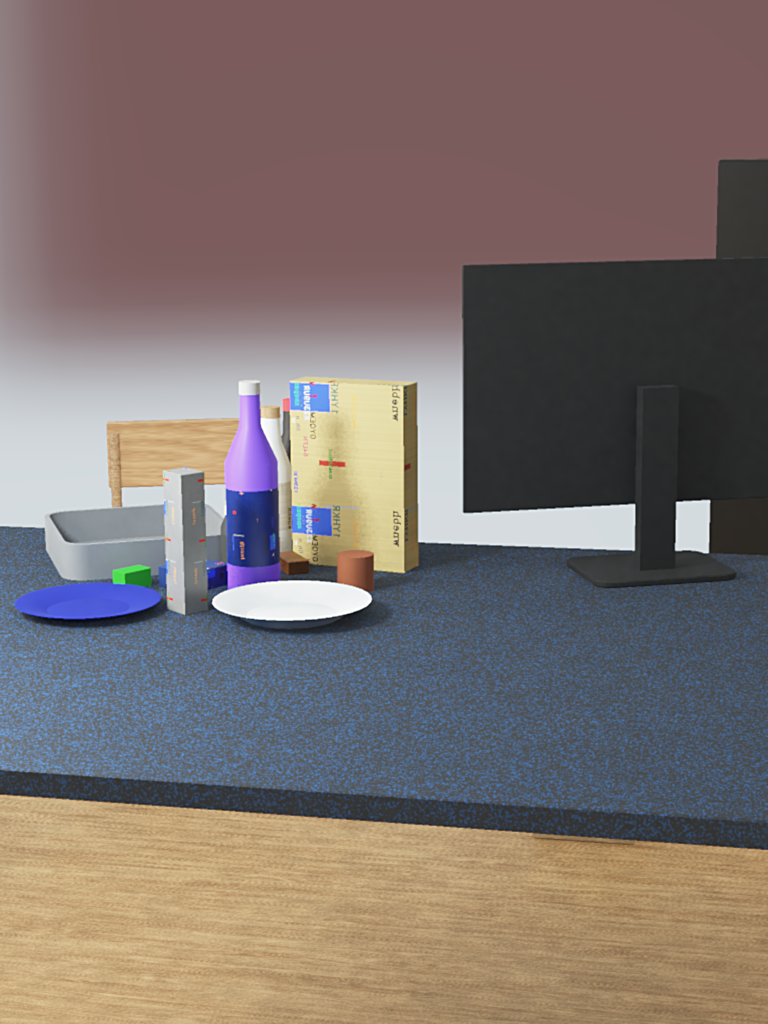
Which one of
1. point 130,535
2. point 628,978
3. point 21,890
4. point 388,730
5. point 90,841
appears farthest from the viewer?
point 90,841

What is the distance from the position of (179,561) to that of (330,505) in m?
0.343

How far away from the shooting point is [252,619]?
2456mm

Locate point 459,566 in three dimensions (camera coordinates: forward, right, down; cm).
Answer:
(282.7, 11.4, 8.3)

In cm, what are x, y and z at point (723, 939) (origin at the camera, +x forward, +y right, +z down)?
(374.3, 68.1, 85.7)

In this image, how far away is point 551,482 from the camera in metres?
2.715

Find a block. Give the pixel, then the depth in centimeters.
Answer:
[293,563], 277.9 centimeters

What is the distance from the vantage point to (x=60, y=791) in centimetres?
193.3

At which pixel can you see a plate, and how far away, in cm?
[87, 601], 262.0 cm

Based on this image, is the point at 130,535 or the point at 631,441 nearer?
the point at 631,441

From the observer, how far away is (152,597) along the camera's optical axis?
259.7 cm

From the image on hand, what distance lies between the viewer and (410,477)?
278.1cm

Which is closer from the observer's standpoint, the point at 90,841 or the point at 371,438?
the point at 371,438

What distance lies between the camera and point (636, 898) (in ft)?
12.950

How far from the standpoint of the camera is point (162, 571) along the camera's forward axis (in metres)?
2.711

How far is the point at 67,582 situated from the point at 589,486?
2.559 feet

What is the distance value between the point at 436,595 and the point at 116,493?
2445 mm

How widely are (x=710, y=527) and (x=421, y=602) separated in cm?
303.7

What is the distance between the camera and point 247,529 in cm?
264.8
